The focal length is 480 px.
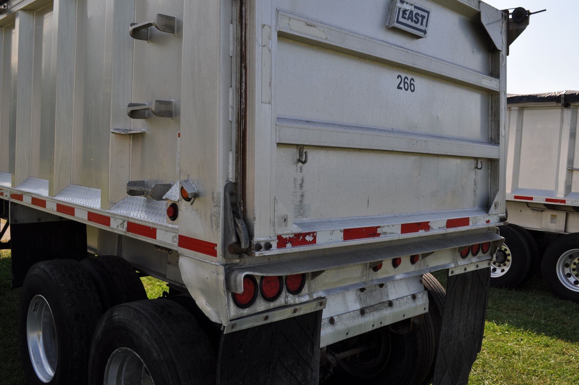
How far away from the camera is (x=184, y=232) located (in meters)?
2.15

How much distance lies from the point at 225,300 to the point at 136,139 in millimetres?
1158

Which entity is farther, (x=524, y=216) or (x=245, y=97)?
(x=524, y=216)

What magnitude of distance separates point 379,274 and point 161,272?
136 cm

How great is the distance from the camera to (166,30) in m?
2.27

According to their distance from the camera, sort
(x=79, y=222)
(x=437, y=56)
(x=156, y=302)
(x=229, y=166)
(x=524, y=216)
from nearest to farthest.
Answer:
1. (x=229, y=166)
2. (x=156, y=302)
3. (x=437, y=56)
4. (x=79, y=222)
5. (x=524, y=216)

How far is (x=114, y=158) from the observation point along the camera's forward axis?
275 cm

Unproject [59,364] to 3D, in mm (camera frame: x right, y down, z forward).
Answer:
(-1453, 1087, 3000)

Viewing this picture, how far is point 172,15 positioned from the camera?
2316 mm

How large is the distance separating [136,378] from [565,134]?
6.80 meters

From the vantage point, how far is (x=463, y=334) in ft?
11.1

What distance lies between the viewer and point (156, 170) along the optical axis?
8.11 ft

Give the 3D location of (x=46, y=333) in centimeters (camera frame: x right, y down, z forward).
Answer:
(-175, 102, 342)

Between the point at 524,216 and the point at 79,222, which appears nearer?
the point at 79,222

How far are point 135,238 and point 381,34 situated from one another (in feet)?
5.76

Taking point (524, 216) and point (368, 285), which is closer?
point (368, 285)

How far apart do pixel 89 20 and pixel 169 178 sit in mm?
1440

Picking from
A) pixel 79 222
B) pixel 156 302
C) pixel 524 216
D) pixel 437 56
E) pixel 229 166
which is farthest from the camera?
pixel 524 216

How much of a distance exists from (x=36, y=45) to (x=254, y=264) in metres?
3.04

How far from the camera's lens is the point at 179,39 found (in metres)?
2.29

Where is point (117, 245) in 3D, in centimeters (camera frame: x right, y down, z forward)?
(-125, 38, 345)

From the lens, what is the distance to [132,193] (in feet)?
8.16

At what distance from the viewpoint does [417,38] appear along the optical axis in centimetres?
287
